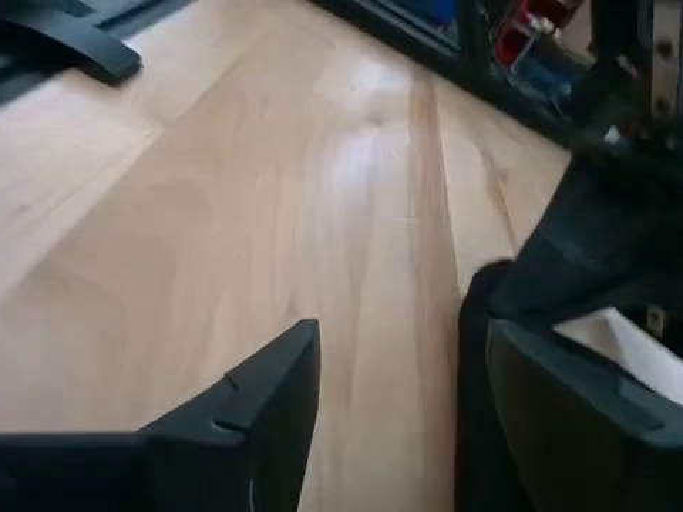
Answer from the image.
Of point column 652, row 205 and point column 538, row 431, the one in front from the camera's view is point column 538, row 431.
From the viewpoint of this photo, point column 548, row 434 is eight centimetres away.
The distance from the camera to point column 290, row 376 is eight centimetres.
